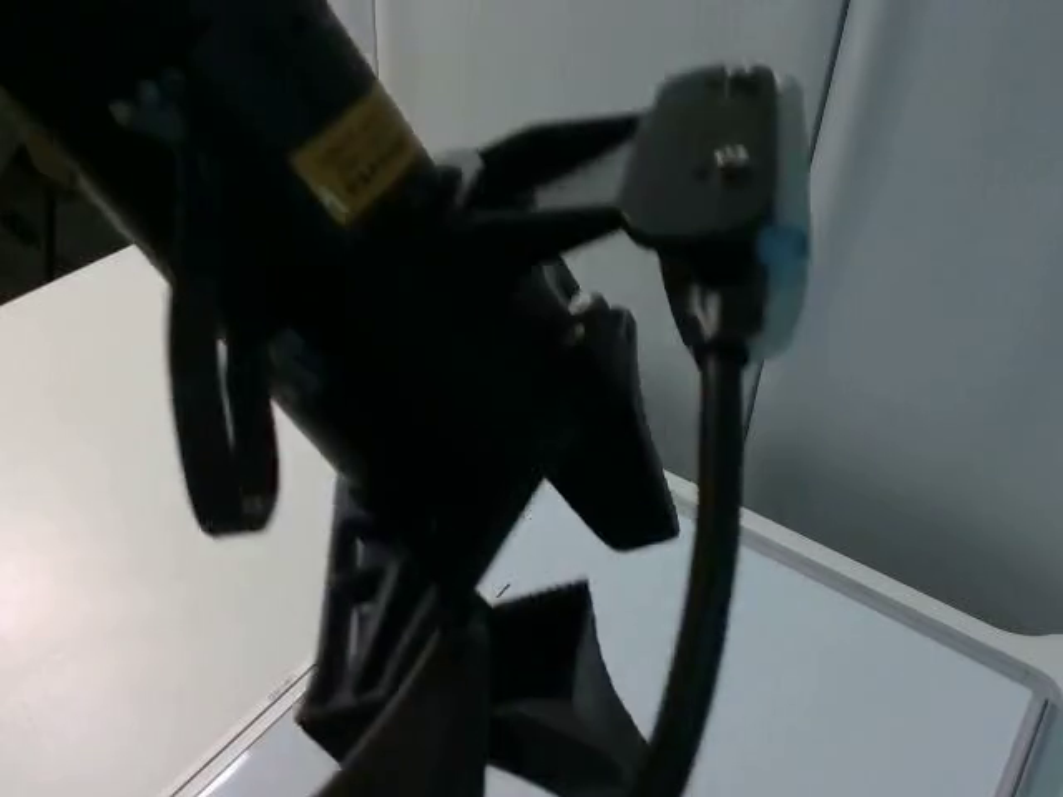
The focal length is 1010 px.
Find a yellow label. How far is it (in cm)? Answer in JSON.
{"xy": [349, 151], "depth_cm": 16.9}
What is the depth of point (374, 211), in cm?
17.4
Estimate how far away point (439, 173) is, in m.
0.186
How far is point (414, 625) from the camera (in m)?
0.194
